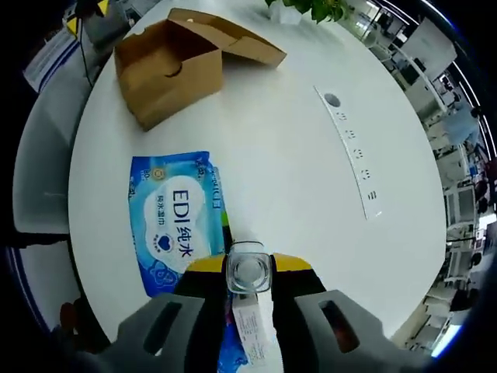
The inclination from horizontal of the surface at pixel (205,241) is 5 deg.
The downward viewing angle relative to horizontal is 76 deg.
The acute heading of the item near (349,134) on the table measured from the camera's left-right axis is 76 deg.
